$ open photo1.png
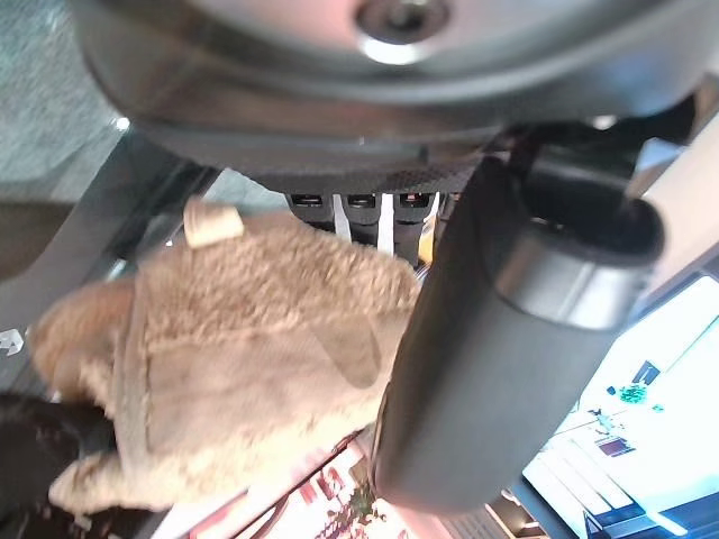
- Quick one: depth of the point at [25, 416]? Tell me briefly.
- Roughly 14.8 cm.
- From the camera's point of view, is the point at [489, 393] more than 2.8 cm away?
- Yes
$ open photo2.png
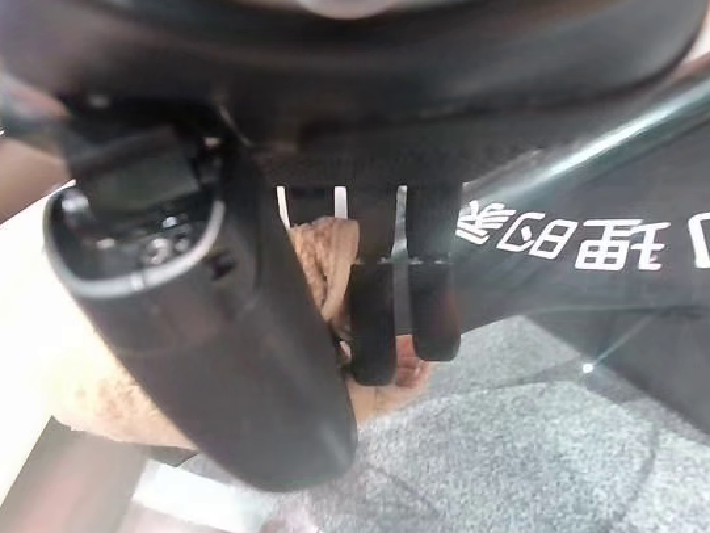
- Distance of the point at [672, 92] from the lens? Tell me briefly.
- Close to 21.1 cm.
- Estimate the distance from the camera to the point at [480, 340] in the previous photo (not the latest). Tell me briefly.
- It's about 6.2 cm away.
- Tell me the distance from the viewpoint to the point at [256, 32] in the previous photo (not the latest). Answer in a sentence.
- The camera is 4.3 cm from the point at [256, 32] in the previous photo (not the latest).
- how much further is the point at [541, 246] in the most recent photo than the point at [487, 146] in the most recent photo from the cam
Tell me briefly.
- by 12.1 cm
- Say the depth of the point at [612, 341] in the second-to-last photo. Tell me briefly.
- It's 6.0 cm away.
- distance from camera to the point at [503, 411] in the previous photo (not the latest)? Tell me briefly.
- It's about 6.8 cm away.
